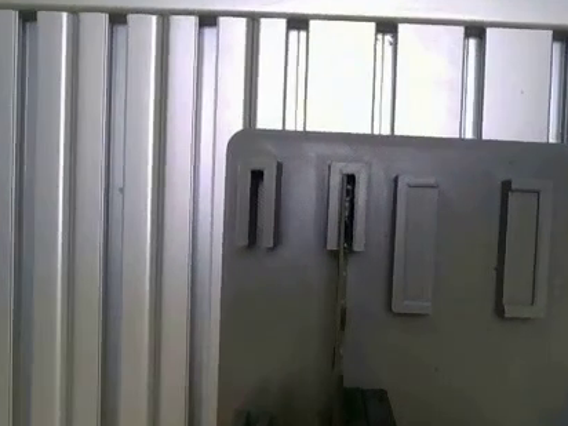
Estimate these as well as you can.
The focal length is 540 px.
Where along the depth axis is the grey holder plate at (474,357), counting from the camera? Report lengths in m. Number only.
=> 0.229
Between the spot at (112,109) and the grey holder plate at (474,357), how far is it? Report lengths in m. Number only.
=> 0.196
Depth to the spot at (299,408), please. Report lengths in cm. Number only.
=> 23.4
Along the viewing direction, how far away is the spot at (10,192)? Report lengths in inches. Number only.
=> 9.9
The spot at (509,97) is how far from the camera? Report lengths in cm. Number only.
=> 23.9
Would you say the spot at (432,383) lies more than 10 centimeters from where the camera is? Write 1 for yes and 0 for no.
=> 1
